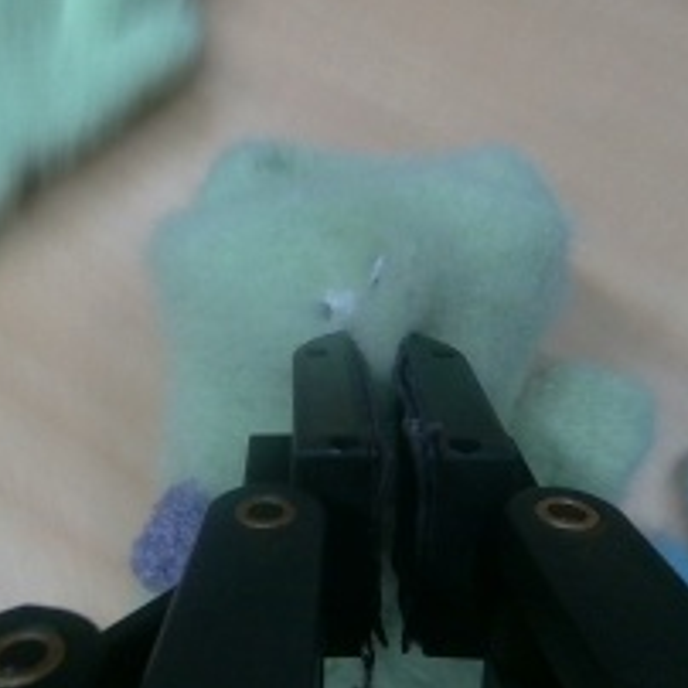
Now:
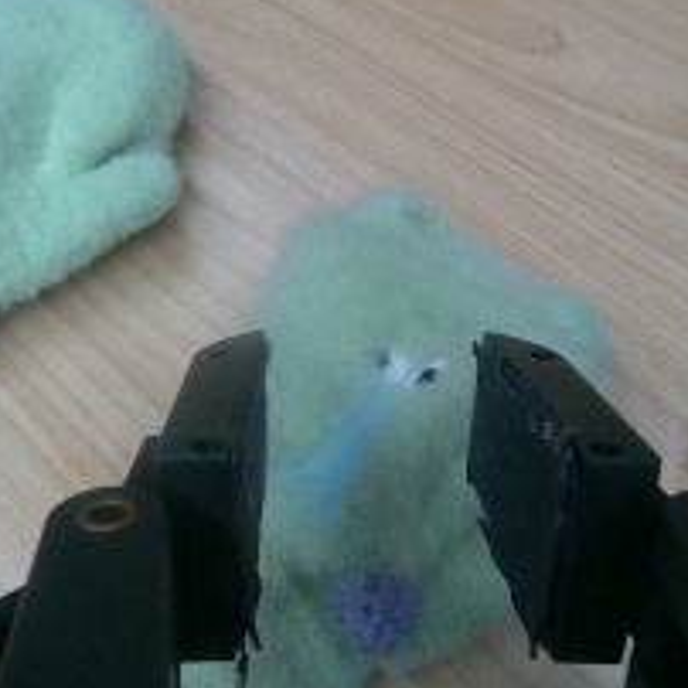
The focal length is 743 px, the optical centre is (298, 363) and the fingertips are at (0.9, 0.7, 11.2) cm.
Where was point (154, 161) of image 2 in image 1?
[173, 11]
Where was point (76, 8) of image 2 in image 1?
out of view
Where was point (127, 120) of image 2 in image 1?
out of view
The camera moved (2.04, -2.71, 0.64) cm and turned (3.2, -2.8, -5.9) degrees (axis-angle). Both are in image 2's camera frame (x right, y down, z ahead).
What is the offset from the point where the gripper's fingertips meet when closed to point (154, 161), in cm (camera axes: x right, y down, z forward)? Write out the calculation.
Match in image 1: (173, 11)
Lens distortion: small
Corrected for the turn = (173, 11) rotated by (-3.2, 2.8, 5.9) degrees = (246, 54)
Disparity in y = 54 - 161 = -107 px
Pixels from centre = 54 - 363 = -309 px
Depth = (focal length * move down - pixels from centre * move ahead) / disparity = (743 * (-2.71) - (-309) * 0.64) / (-107) = (-2013.53 - (-197.76)) / (-107) = -1815.77 / (-107) = 17.0 cm
Right of the camera = (x - centre x) * depth / focal length = (154 - 298) * 17.0 / 743 = -3.3 cm
Down from the camera = (y - centre y) * depth / focal length = (161 - 363) * 17.0 / 743 = -4.6 cm
From the fingertips = (right, down, depth) - fingertips = (-3.3, -4.6, 17.0) - (0.9, 0.7, 11.2) = (-4.2, -5.3, 5.8) cm
Would the fingertips close on that exact spot? no
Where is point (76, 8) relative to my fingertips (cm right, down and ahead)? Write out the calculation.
Match in image 1: out of view, so can't triangulate
Estimated depth ≈ 17.4 cm
Right of the camera = (x - centre x) * depth / focal length = (76 - 298) * 17.4 / 743 = -5.2 cm
Down from the camera = (y - centre y) * depth / focal length = (8 - 363) * 17.4 / 743 = -8.3 cm
From the fingertips = (right, down, depth) - fingertips = (-5.2, -8.3, 17.4) - (0.9, 0.7, 11.2) = (-6.1, -9.0, 6.2) cm
Would the fingertips close on that exact spot? no
